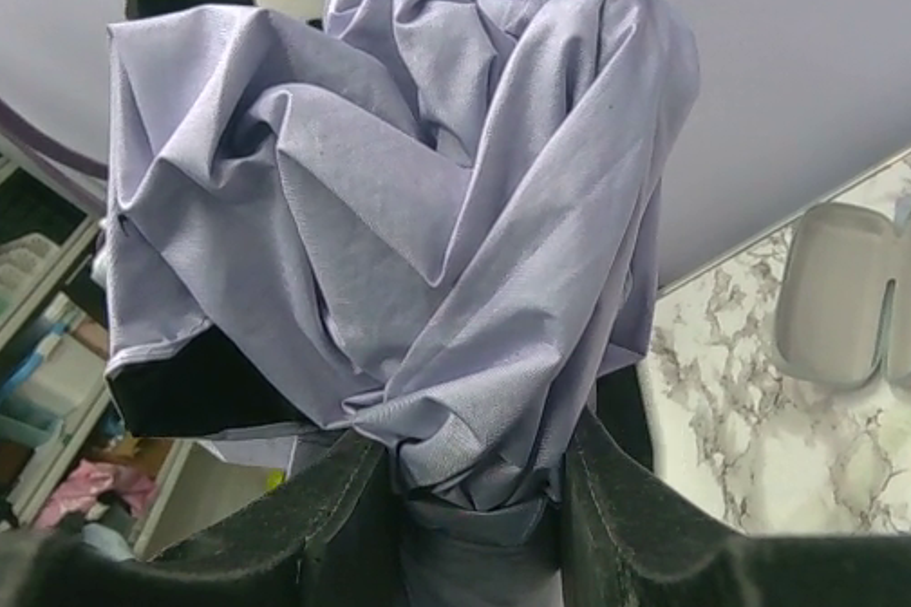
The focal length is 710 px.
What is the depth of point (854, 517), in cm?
48.3
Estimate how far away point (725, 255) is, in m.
0.747
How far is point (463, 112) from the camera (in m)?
0.115
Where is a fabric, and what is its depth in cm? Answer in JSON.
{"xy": [402, 201], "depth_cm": 10.7}
